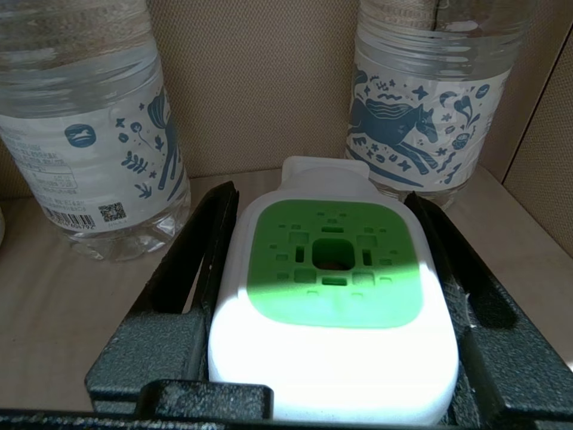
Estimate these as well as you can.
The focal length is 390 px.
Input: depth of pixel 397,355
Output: 6.8 cm
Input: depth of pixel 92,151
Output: 14.1 cm
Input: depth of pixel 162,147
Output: 16.2 cm
